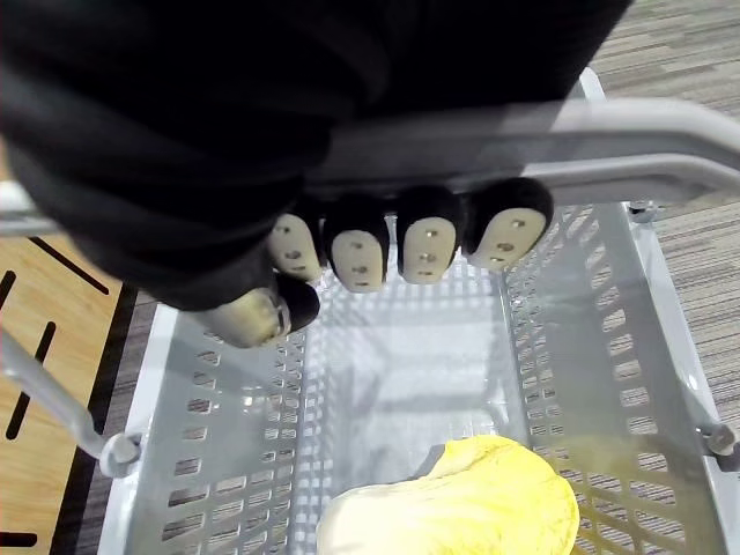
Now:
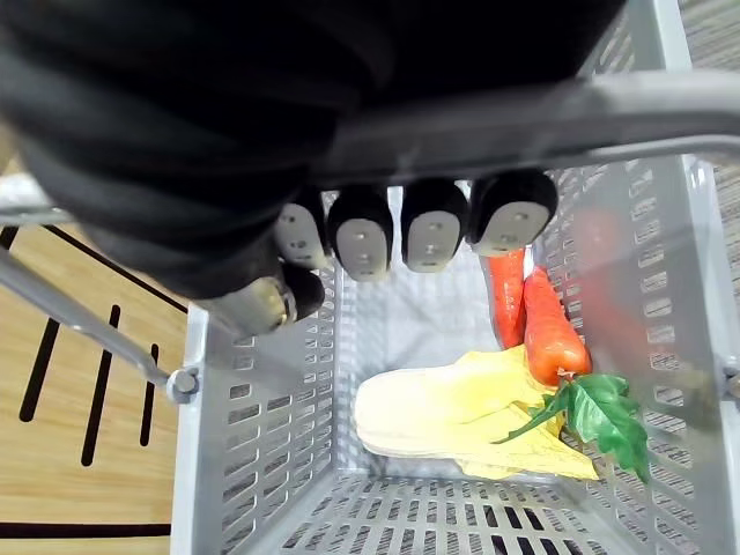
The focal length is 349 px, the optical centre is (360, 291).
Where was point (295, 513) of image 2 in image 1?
out of view
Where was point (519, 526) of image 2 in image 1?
out of view
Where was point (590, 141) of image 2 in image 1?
on the gripper
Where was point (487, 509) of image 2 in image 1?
out of view
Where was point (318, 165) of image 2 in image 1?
on the gripper
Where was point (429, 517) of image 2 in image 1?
out of view
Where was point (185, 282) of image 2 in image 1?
on the gripper
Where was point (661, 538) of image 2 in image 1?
out of view
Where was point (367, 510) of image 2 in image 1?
out of view
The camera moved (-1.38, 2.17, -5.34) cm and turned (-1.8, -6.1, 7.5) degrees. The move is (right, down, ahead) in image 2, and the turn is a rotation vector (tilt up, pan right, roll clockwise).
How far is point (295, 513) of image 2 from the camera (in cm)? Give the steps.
Same point in image 1: out of view, so can't triangulate
Depth by eye ≈ 25.0 cm
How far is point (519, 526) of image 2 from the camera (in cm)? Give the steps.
Same point in image 1: out of view, so can't triangulate
Depth by eye ≈ 23.4 cm
